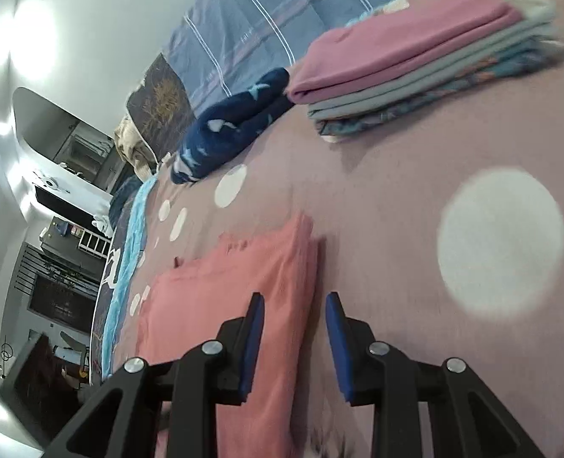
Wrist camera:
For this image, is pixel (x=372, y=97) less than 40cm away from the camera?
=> Yep
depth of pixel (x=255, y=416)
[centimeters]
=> Looks like 14.4cm.
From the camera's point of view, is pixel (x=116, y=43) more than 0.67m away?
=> Yep
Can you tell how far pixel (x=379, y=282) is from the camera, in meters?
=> I'd estimate 0.138m.
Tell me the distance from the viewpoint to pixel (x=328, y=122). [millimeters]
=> It's 212mm away.
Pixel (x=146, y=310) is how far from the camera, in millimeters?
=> Estimated at 410mm.
